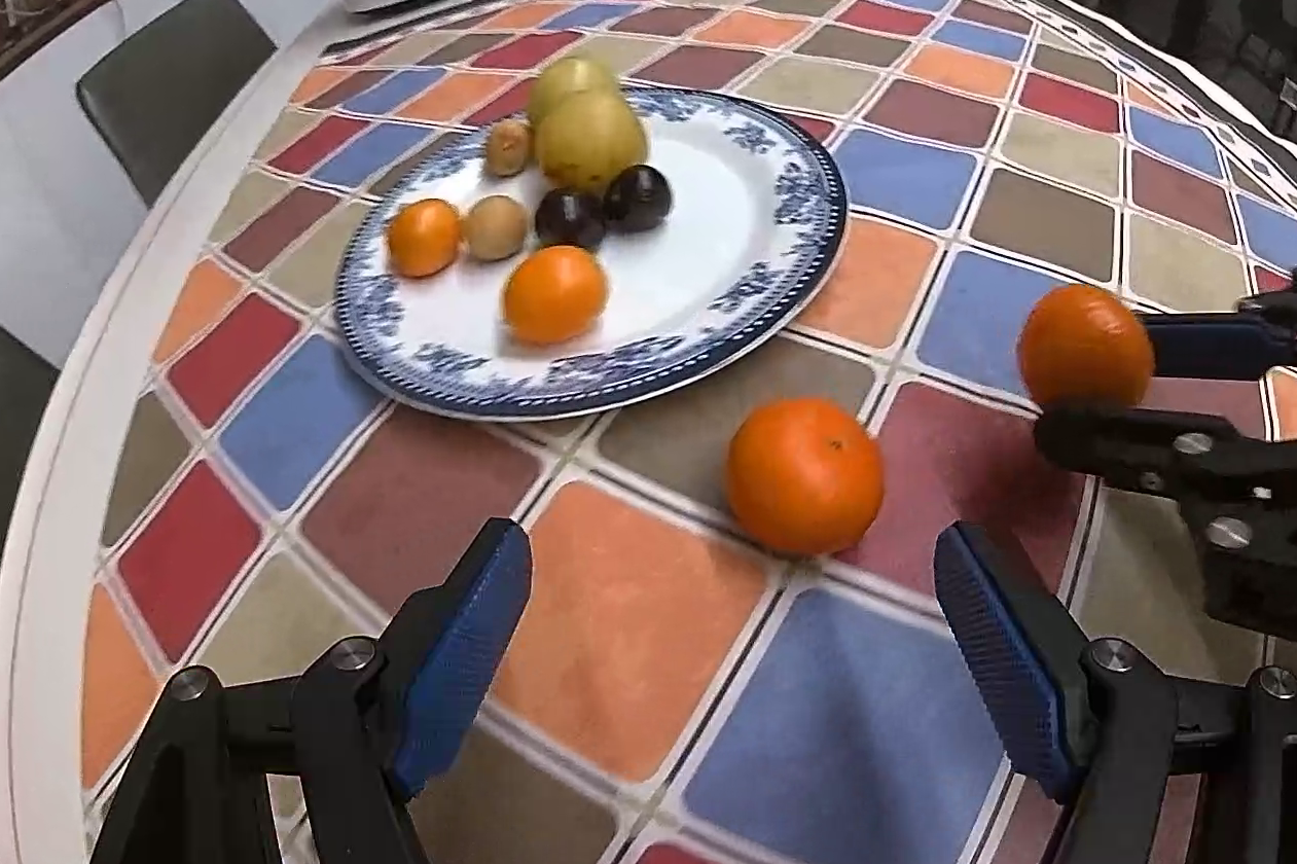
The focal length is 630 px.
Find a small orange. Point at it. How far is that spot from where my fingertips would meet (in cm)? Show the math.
Where the fingertips would meet: at (731, 526), depth ≈ 13.1 cm
Small orange: at (804, 472), depth ≈ 14.4 cm
Ahead = object depth - fingertip depth = 14.4 - 13.1 = 1.3 cm
Right of the fingertips ≈ 1.7 cm
Down from the fingertips ≈ -0.9 cm
Straight-line distance = √(ahead² + right² + down²) = √(1.3² + 1.7² + (-0.9)²) = 2.3 cm
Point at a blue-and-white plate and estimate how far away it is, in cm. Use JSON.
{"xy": [748, 245], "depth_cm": 23.9}
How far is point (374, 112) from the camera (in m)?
0.38
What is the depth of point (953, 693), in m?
0.14
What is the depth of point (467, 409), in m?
0.18
